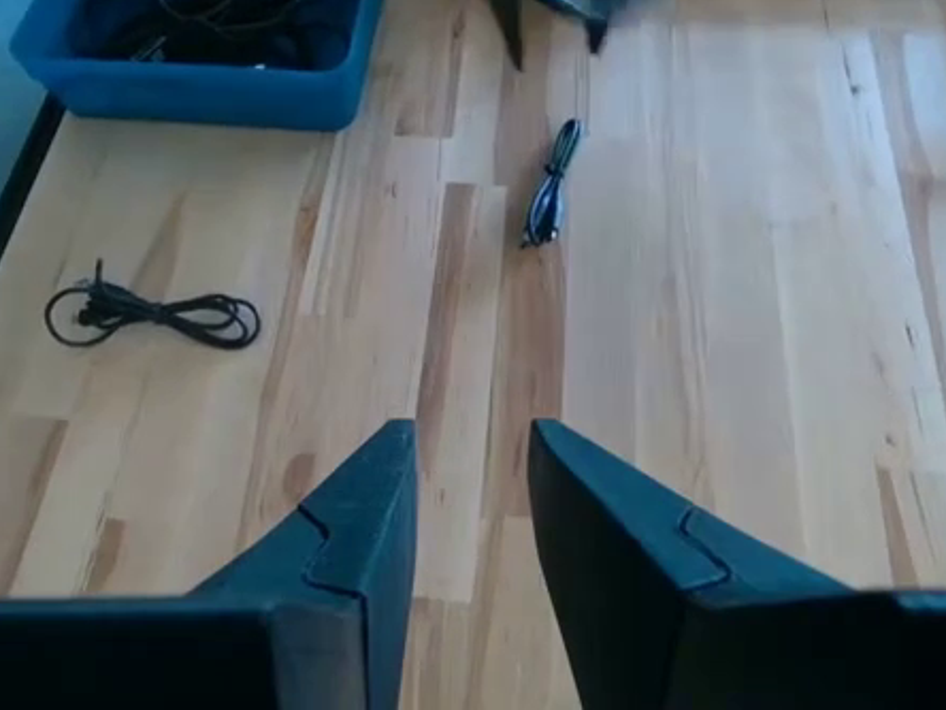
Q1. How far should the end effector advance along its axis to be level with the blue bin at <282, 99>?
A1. approx. 17.0 inches

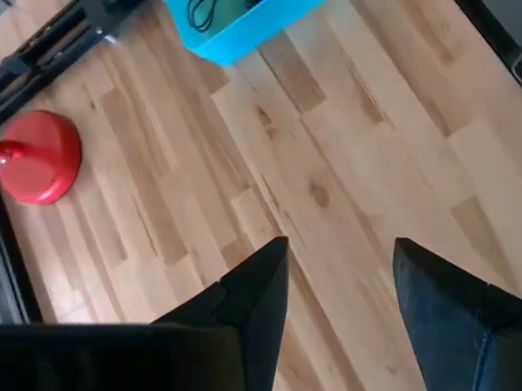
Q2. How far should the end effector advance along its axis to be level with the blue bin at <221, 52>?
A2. approx. 15.7 inches

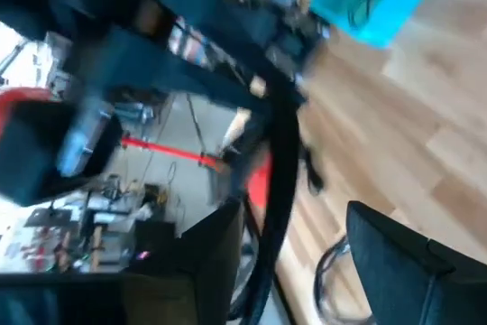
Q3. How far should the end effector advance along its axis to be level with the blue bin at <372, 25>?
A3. approx. 15.4 inches

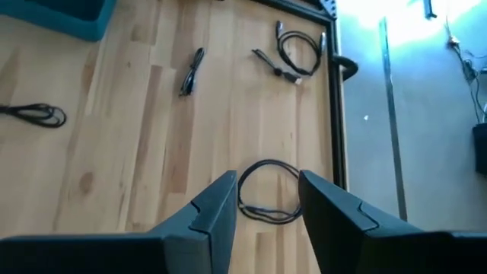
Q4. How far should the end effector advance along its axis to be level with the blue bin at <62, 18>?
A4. approx. 12.6 inches

